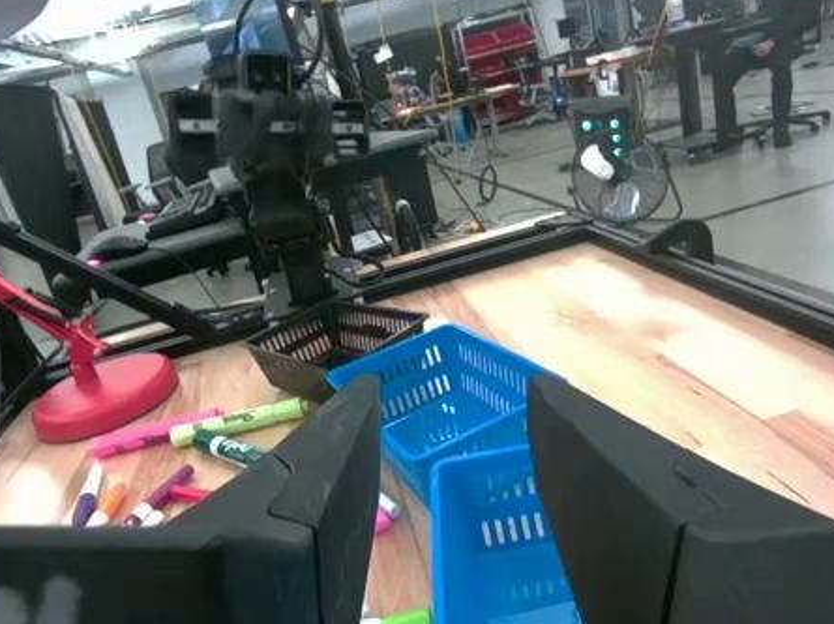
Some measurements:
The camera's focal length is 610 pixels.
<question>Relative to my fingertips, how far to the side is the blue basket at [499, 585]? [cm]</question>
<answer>right by 4.0 centimeters</answer>
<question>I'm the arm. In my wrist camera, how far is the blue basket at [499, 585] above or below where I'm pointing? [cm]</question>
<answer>down by 18.9 centimeters</answer>
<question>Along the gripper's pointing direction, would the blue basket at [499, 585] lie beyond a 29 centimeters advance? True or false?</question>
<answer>false</answer>
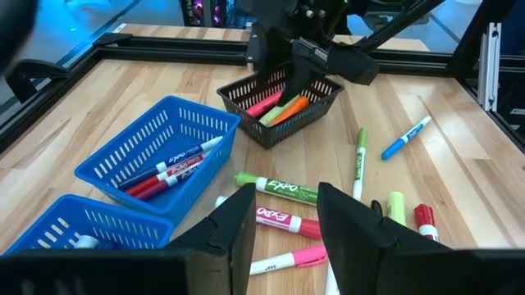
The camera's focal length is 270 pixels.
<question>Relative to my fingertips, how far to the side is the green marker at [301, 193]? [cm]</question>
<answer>right by 3.1 centimeters</answer>
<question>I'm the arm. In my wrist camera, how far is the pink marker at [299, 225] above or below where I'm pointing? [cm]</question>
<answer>down by 11.2 centimeters</answer>
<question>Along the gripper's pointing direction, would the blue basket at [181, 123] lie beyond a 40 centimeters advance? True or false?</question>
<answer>false</answer>
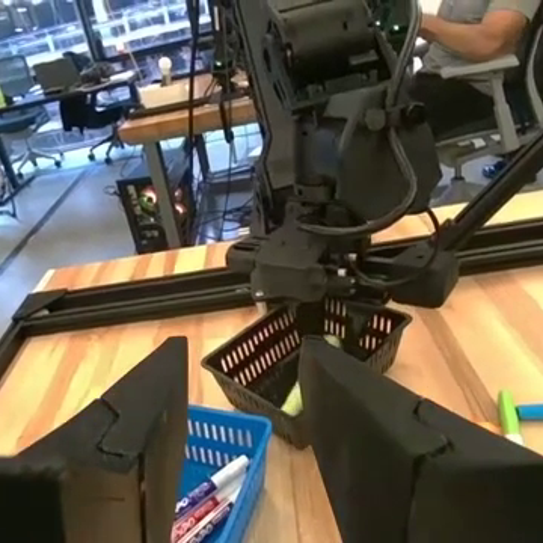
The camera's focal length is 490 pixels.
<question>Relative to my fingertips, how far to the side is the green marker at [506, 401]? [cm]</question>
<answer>right by 22.2 centimeters</answer>
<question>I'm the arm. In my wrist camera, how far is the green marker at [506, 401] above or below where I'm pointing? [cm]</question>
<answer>down by 16.3 centimeters</answer>
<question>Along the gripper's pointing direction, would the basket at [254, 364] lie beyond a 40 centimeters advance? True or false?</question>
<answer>false</answer>
